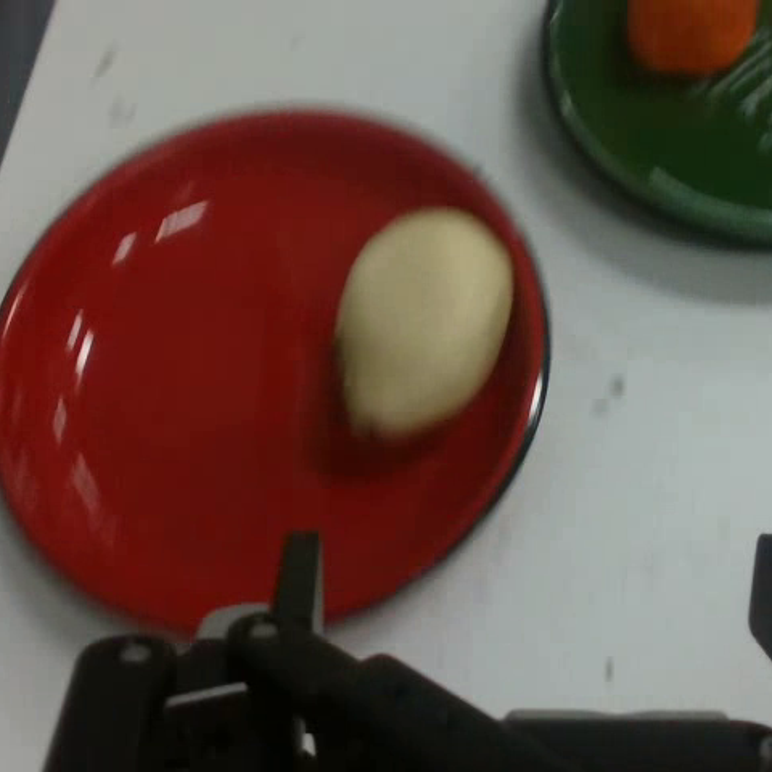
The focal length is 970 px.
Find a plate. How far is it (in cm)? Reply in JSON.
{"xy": [755, 151], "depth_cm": 45.7}
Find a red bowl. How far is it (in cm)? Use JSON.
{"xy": [161, 370], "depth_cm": 45.0}
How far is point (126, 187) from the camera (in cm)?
47.1
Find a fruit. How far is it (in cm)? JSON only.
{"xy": [689, 28], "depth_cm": 46.2}
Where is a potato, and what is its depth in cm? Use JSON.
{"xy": [423, 320], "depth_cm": 38.1}
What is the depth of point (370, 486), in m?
0.412
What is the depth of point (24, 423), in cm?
43.0
